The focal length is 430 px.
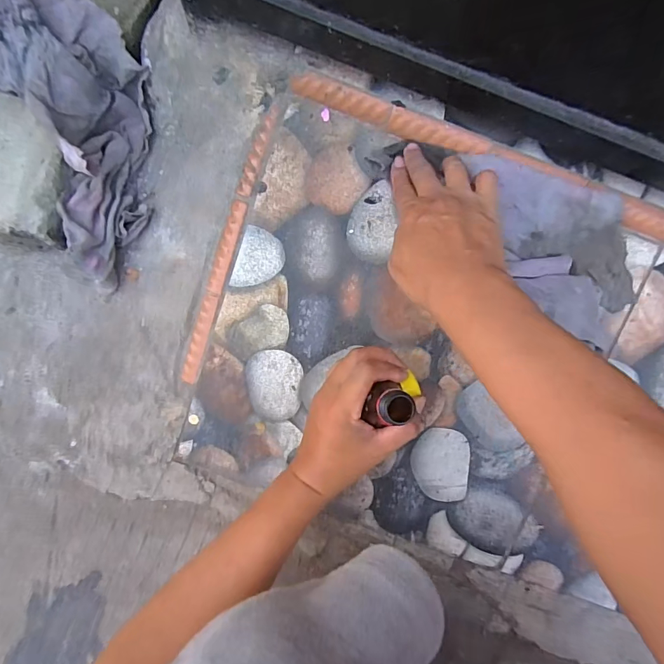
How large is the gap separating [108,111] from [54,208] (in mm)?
123

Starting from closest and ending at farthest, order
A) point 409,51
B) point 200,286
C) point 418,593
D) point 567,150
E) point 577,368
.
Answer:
point 418,593
point 577,368
point 409,51
point 567,150
point 200,286

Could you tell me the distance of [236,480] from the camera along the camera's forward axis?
47.2 cm

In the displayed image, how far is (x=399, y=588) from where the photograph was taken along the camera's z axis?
21.9cm

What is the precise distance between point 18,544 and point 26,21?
53.4 centimetres

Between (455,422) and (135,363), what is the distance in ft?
1.185

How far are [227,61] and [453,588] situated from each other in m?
0.610

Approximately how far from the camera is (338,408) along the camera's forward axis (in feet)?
1.160

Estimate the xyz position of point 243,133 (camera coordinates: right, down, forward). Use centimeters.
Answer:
(-8.8, -19.4, 43.7)

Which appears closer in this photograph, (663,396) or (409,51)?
(409,51)

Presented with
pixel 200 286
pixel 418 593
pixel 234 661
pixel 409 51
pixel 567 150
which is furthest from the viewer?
pixel 200 286

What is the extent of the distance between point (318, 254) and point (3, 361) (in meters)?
0.379

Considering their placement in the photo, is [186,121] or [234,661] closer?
[234,661]

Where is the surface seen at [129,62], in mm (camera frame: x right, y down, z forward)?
(-208, -272, 452)

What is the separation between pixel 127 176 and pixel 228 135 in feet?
0.418

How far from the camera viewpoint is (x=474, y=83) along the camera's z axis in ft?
1.183

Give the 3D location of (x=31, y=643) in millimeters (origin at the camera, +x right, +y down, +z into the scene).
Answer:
(-343, 356, 450)

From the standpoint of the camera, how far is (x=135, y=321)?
0.479 meters

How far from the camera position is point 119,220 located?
47.0cm

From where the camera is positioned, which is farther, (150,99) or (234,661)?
(150,99)

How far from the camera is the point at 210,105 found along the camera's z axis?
442 millimetres

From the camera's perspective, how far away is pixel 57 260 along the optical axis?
1.613ft

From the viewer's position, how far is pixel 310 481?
0.362m
